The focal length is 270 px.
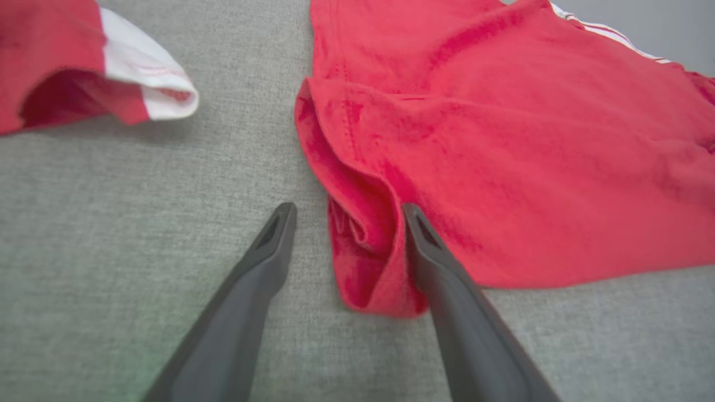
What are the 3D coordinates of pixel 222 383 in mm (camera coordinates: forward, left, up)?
(54, 27, -38)

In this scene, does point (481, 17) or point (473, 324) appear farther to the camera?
point (481, 17)

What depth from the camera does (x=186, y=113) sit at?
8.7 cm

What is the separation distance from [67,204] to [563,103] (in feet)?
0.776

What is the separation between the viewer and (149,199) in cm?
9.1

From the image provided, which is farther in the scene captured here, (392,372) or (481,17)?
(481,17)

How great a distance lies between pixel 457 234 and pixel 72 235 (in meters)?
0.127

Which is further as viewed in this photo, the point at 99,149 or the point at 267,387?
the point at 99,149

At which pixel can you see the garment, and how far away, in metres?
(503, 139), 0.127 metres

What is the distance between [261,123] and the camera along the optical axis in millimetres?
114

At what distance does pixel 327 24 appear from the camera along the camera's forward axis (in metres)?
0.154

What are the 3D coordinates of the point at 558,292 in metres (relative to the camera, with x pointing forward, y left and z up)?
(0.106, -0.079, -0.039)

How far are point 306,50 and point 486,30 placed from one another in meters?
0.125

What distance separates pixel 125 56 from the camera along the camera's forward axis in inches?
3.29

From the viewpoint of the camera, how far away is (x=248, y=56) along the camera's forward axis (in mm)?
131

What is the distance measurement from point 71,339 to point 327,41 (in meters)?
0.155

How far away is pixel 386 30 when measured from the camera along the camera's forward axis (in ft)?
0.534

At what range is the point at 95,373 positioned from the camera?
69 millimetres
